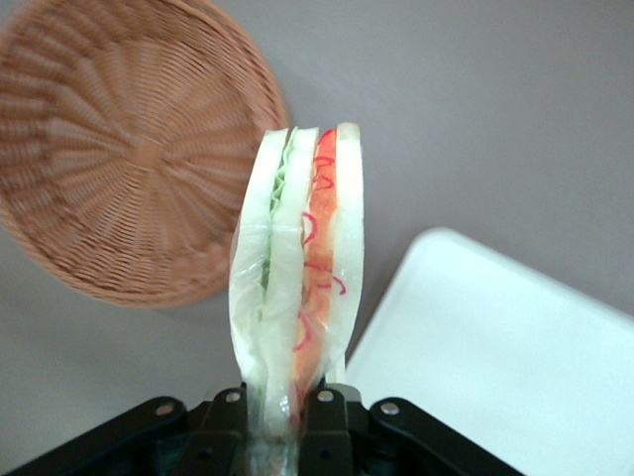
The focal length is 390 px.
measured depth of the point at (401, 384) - 442mm
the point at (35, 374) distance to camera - 451mm
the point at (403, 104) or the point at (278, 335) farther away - The point at (403, 104)
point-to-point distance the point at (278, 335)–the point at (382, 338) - 324mm
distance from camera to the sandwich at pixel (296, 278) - 133mm
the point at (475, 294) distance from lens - 420mm
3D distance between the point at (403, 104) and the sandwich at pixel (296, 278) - 307mm
